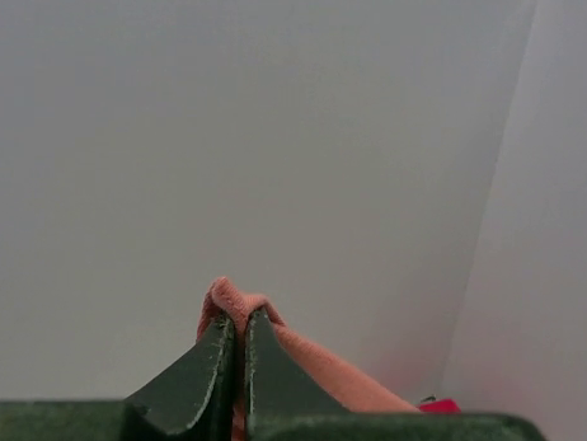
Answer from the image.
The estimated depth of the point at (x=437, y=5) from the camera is 32.6 in.
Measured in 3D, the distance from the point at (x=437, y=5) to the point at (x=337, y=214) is 14.6 in.
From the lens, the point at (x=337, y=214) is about 33.7 in away.
